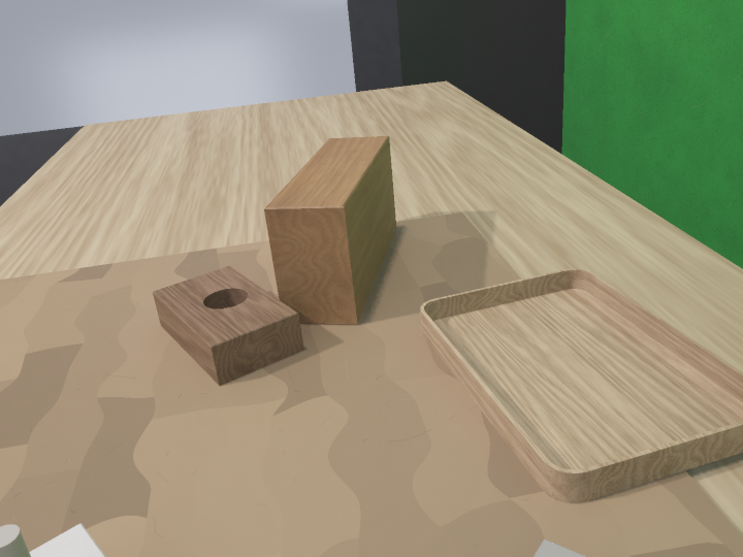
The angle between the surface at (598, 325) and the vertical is 90°.
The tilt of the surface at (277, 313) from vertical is 90°.
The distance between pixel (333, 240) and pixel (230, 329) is 6.7 cm.
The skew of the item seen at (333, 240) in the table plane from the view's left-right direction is 79°.
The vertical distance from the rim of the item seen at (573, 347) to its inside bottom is 1.2 cm.
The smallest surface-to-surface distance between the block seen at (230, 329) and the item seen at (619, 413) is 6.1 cm.
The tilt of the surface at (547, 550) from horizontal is 0°.
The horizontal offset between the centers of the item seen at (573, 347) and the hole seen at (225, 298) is 17.6 cm.
